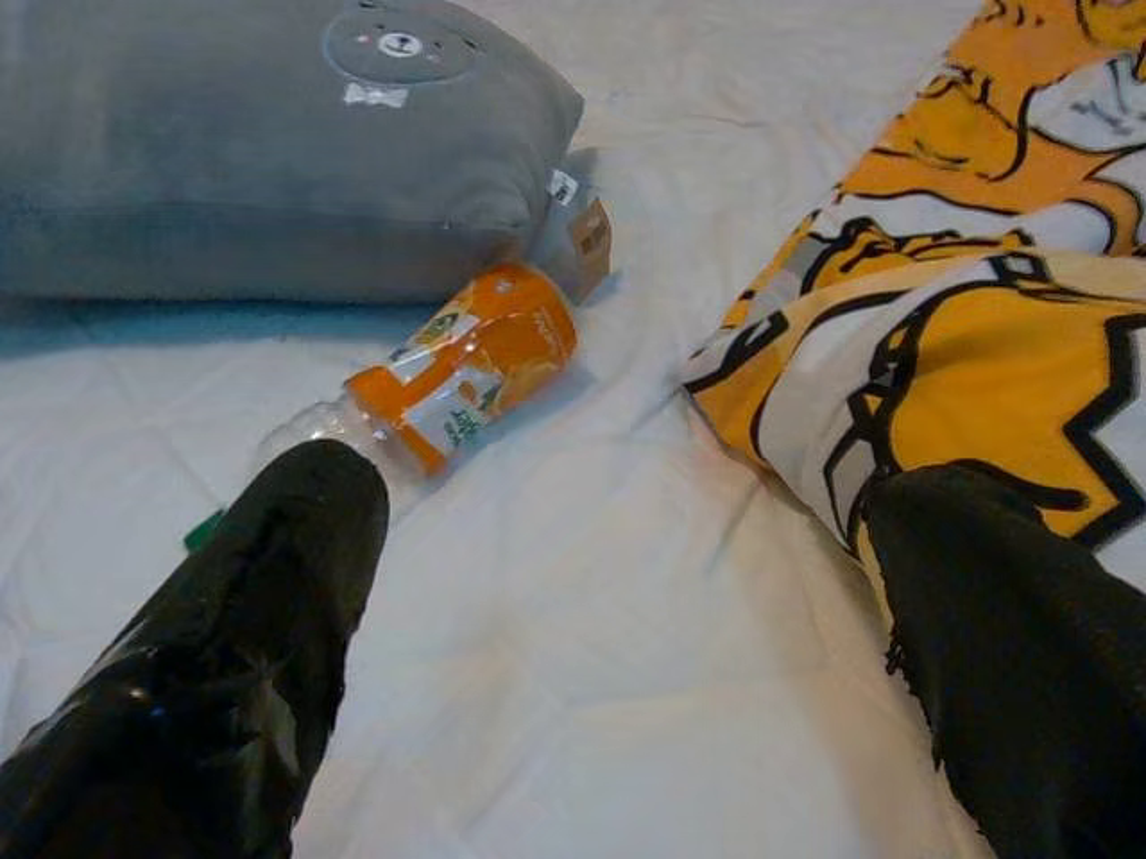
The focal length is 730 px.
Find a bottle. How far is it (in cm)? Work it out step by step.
Location: (504, 335)
Endpoints: (391, 355), (461, 446)
Span in pixels = sqrt((461 - 391)^2 + (446 - 355)^2) = 115 px
True span: about 5.0 cm
Distance = focal length * true span / span in pixels = 730 * 5.0 / 115 = 31.7 cm
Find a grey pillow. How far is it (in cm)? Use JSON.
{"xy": [299, 151], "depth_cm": 31.8}
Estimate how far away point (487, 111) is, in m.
0.34
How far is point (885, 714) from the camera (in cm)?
22.0
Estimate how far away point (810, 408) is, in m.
0.25
